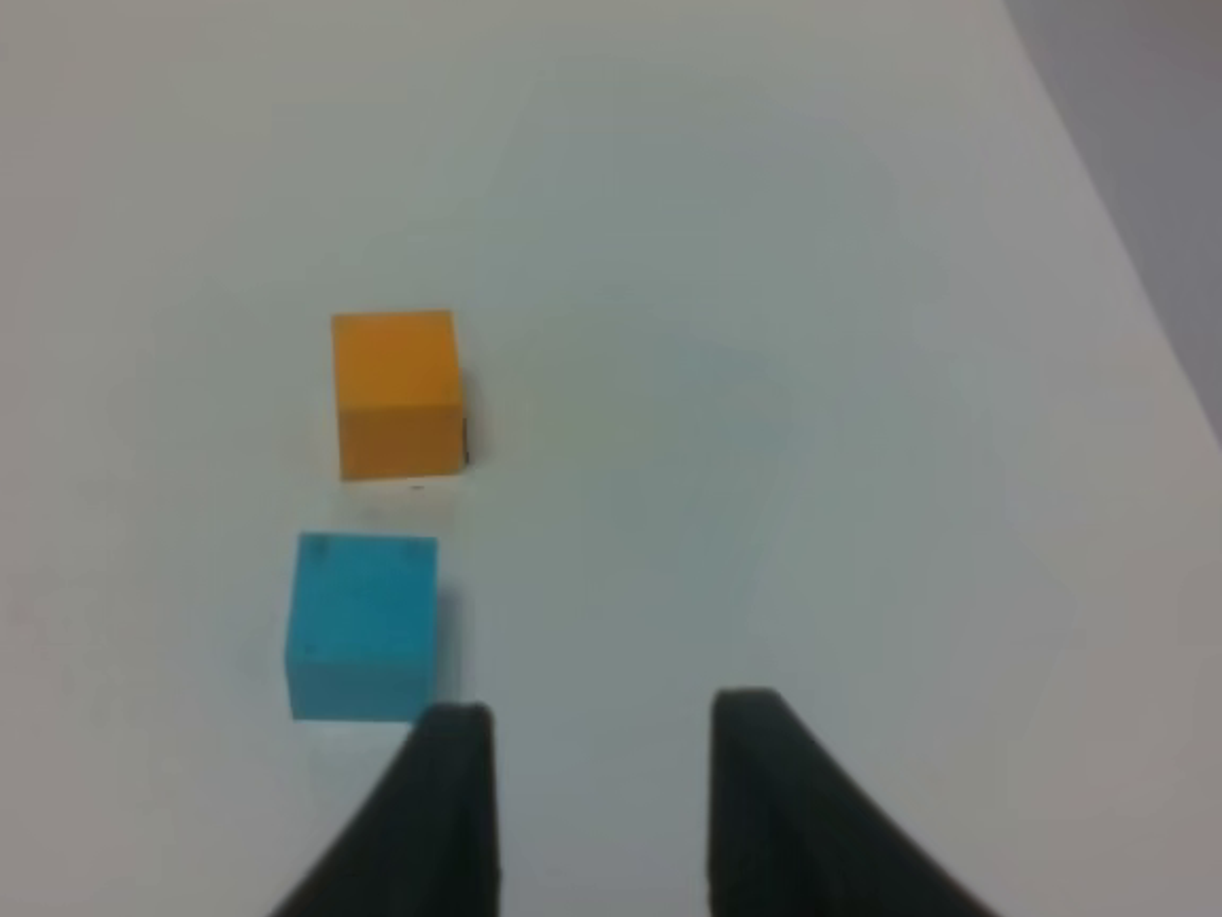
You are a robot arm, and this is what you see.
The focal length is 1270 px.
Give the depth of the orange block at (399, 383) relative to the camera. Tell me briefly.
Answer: It's roughly 40.7 centimeters from the lens.
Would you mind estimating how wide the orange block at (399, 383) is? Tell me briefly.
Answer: Somewhere near 3.9 centimeters.
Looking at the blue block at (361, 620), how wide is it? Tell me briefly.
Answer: roughly 4.0 centimeters
